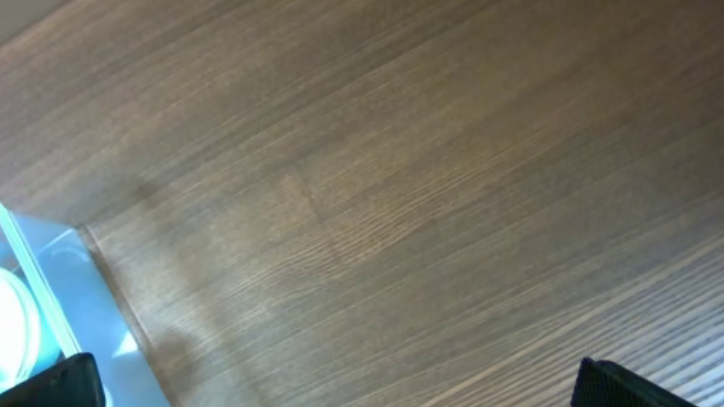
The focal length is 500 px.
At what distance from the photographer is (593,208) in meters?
0.392

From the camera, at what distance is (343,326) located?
0.405 metres

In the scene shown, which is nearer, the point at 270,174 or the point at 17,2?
the point at 270,174

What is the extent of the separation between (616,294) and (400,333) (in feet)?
0.551

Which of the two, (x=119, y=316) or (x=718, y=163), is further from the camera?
(x=119, y=316)

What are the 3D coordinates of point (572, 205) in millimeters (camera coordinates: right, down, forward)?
(166, 1, 395)

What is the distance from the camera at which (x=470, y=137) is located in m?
0.414

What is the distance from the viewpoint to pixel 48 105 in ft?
1.568

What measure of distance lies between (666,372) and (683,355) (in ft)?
0.057

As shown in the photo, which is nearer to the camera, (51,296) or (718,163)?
(51,296)

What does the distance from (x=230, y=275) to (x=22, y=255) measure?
15.5cm

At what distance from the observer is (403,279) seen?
0.404 m

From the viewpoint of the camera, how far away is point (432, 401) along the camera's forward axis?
1.269 ft

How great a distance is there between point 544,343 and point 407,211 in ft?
0.482

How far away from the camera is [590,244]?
388 millimetres

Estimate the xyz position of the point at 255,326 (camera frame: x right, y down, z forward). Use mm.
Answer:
(-90, 104, 415)

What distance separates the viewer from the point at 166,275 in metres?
0.434

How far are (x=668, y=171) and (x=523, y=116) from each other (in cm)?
11.8

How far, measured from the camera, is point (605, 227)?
0.389 m

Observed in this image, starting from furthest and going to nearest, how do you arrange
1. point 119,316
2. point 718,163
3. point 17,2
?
point 17,2 → point 119,316 → point 718,163

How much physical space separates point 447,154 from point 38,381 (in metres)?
0.367

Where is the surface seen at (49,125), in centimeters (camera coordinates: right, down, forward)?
(-30.7, -7.6, 47.4)

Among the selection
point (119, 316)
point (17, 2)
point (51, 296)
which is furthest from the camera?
point (17, 2)
